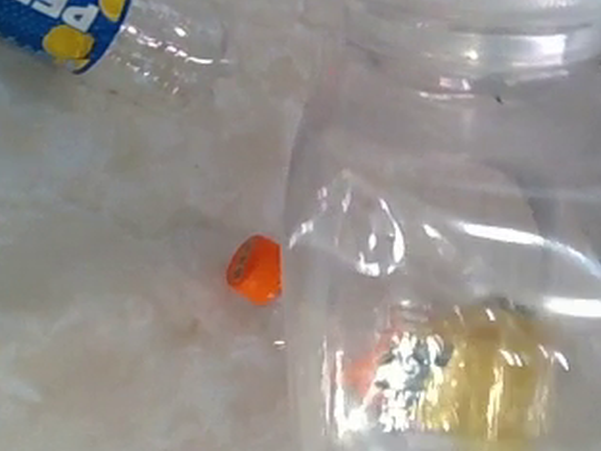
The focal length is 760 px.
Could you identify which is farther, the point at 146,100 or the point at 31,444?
the point at 146,100

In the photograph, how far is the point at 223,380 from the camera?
0.367 m

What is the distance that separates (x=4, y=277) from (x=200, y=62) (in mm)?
131

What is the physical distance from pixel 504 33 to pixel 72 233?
0.873 ft

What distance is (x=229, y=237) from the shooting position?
15.66 inches

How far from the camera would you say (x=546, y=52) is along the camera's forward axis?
0.106 metres

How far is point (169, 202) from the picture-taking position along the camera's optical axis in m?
0.378

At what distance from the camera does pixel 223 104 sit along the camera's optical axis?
0.423 metres

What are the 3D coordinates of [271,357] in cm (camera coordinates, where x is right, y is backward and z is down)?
(-1.4, -39.3, 6.8)

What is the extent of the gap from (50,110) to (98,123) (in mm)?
24

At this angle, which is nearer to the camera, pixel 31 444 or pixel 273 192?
pixel 31 444

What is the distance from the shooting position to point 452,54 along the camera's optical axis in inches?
4.20

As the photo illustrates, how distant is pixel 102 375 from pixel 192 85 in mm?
142

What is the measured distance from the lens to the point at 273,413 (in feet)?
1.254

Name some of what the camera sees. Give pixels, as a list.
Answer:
- clear bottle [484, 309]

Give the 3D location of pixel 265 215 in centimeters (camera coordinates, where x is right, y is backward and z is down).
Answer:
(-1.8, -42.0, -0.5)

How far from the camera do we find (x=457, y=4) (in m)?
0.104
